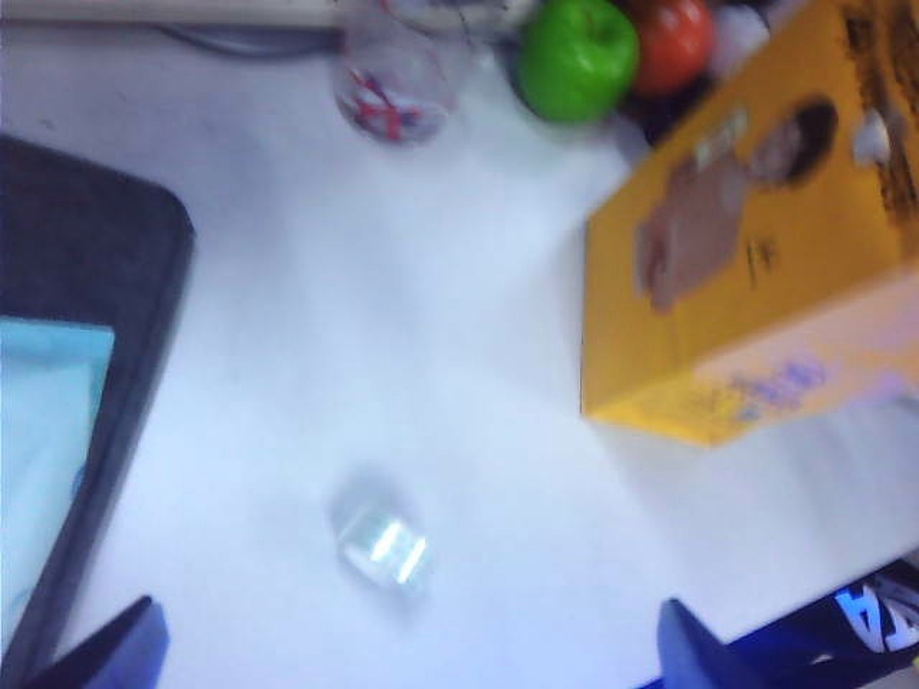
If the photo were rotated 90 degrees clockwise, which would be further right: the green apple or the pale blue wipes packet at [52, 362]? The green apple
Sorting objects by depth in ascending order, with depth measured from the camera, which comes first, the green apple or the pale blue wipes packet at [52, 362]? The pale blue wipes packet
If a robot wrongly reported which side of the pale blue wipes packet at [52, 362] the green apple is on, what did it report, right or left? Left
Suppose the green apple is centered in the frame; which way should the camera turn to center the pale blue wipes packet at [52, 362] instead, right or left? Left
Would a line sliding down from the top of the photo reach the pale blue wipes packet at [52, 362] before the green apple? No
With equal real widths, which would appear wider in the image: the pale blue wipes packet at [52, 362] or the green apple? The pale blue wipes packet
